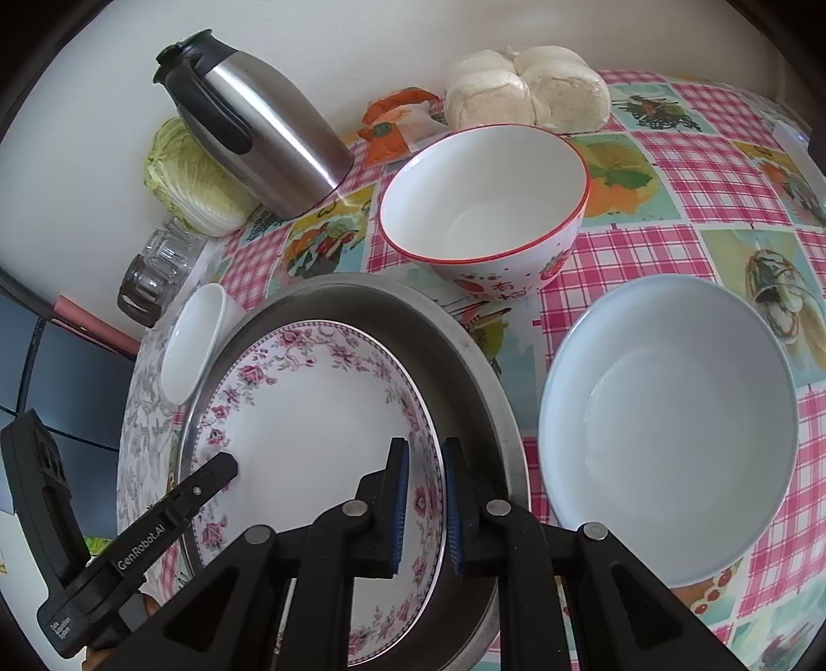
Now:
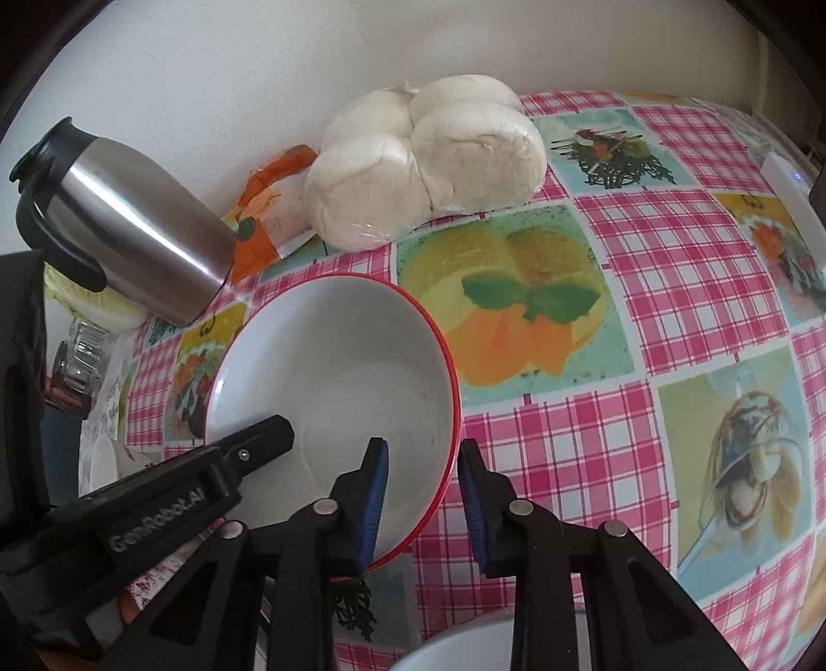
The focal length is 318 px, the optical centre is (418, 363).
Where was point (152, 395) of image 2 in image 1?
[253, 271]
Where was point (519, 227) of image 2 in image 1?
[595, 142]
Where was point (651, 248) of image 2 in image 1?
[684, 159]
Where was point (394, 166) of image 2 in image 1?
[515, 89]
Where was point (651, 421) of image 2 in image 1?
[699, 248]
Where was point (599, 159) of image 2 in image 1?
[646, 112]
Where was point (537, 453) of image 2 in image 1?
[626, 256]
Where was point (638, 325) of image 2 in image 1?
[680, 195]
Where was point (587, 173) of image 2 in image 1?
[638, 119]
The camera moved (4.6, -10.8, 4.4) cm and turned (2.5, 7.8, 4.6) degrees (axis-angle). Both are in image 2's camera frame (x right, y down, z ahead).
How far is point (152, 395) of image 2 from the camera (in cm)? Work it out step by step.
Match in image 1: (253, 271)
Lens distortion: too large to triangulate
Depth by eye ≈ 25.2 cm
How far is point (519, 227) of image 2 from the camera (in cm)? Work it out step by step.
Match in image 1: (595, 142)
Lens distortion: too large to triangulate
Depth by eye ≈ 17.0 cm
